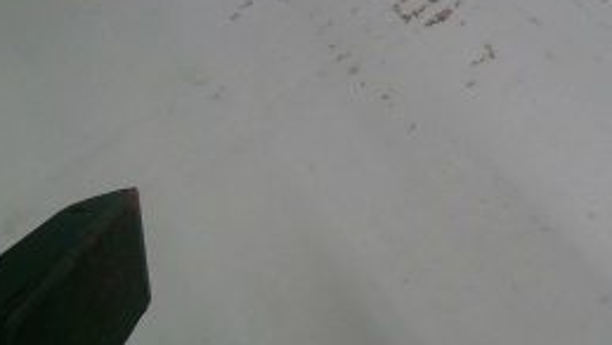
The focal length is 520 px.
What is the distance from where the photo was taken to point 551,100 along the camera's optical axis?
0.994 feet

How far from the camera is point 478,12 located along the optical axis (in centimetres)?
34.6

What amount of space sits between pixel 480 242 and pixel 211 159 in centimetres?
17.1

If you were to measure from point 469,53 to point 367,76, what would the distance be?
0.068 m

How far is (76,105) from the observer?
0.370m

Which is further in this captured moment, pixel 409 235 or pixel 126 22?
pixel 126 22

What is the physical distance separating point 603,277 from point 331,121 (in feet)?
0.582

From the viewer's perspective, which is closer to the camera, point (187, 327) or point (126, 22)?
point (187, 327)

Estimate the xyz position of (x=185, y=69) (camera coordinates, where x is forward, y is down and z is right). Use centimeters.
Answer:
(36.7, -7.2, -8.4)

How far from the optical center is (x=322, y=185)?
1.011 feet

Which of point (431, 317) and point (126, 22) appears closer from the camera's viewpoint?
point (431, 317)

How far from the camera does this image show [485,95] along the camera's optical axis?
315 mm

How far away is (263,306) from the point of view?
11.05 inches

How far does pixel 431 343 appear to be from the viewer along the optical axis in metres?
0.256

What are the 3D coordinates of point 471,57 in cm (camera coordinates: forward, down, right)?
(33.0, -7.5, 10.9)

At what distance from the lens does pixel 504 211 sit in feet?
0.917

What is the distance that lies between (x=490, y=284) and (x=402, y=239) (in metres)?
0.052

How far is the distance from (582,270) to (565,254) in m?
0.011

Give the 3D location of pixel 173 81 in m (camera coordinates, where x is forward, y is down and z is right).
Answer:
(0.365, -0.063, -0.091)

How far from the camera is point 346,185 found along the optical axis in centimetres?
30.6

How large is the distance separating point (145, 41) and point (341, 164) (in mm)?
183
